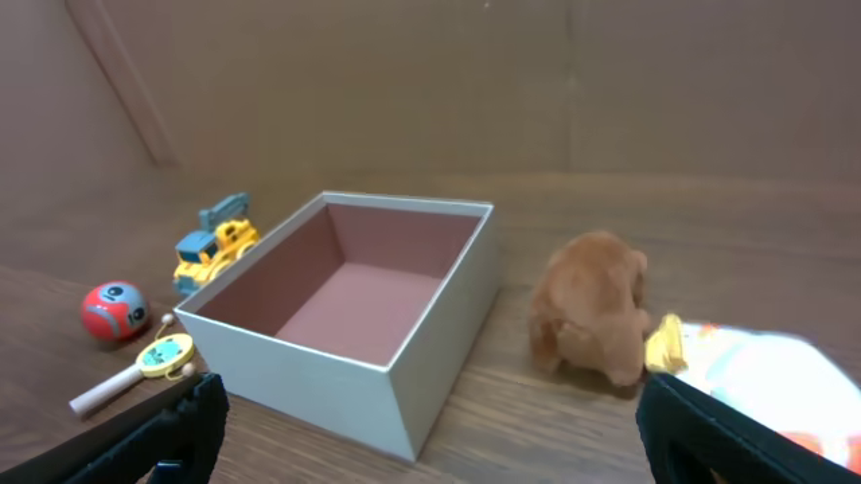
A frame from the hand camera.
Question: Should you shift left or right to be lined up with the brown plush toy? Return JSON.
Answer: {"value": "right"}

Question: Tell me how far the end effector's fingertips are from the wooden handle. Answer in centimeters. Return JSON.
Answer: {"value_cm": 40.9}

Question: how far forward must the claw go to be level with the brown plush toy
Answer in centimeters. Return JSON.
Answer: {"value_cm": 17.0}

